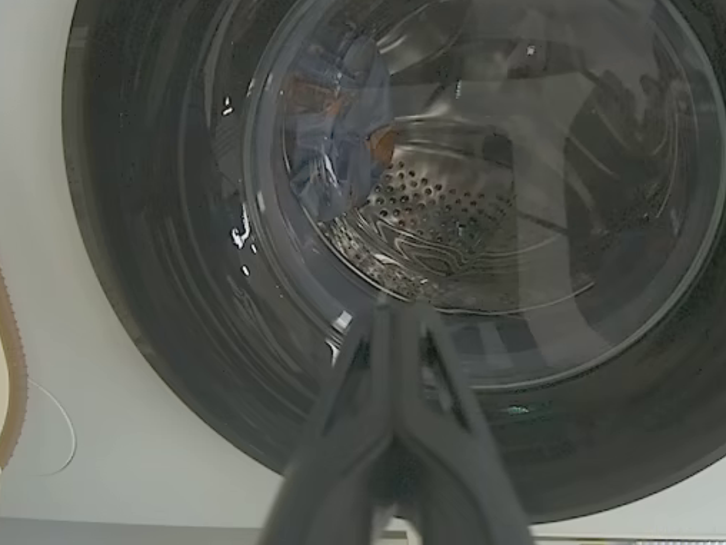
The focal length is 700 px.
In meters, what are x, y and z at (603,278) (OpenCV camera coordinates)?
(0.141, 0.004, 0.402)

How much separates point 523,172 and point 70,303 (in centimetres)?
31.1

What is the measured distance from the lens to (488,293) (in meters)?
0.437

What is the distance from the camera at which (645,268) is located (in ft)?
1.284

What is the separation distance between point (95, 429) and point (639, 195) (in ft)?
1.365

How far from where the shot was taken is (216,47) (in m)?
0.355

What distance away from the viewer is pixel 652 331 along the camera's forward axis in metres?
0.399

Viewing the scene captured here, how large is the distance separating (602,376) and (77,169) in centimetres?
32.2

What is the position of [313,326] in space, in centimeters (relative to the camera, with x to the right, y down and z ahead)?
(-3.0, 3.4, 44.5)

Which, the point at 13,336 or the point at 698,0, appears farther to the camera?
the point at 13,336

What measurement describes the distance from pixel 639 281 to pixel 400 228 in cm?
14.5

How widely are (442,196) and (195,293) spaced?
0.510ft

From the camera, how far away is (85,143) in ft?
1.231

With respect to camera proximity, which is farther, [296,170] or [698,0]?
[296,170]

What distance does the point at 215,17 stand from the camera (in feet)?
1.130

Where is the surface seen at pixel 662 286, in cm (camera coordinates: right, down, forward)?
(17.2, 0.9, 39.1)

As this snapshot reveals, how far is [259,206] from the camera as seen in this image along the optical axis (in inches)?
16.49

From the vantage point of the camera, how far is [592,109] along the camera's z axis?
0.369 m

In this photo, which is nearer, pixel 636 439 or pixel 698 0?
pixel 698 0

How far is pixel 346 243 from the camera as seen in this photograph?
44.6 centimetres

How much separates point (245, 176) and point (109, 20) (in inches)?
4.35
